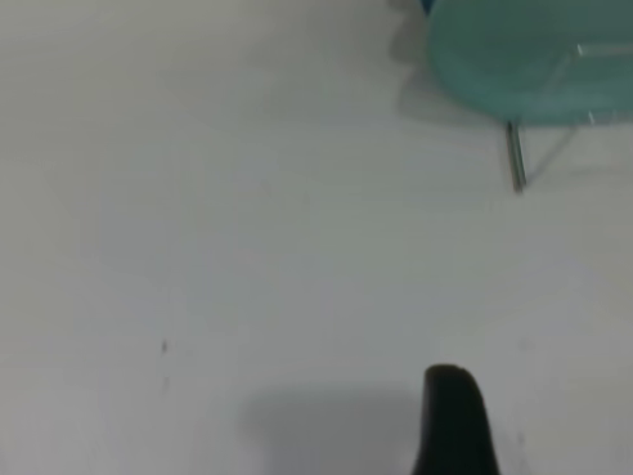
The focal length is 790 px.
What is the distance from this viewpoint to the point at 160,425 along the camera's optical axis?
470mm

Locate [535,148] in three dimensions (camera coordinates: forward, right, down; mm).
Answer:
(495, 138, -56)

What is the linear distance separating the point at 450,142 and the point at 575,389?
0.17 metres

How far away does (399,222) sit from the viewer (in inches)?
19.28

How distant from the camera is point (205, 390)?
1.553 ft

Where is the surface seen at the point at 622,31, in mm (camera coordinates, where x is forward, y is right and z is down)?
(416, 161, -108)

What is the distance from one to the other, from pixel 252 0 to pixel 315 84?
0.08 metres

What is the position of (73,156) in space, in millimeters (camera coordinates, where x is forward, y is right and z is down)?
(520, -158, -53)

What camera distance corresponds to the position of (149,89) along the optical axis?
527mm

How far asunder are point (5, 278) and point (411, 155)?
267 millimetres

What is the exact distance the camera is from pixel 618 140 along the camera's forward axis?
0.49m

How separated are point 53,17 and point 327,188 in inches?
8.91

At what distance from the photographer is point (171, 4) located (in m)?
0.54

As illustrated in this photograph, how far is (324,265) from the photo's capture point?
48.6 cm

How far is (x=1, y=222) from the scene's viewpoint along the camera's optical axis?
0.51m

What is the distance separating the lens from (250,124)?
515 mm

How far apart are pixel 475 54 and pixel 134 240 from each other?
23.7 centimetres

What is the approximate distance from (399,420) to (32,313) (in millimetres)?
235
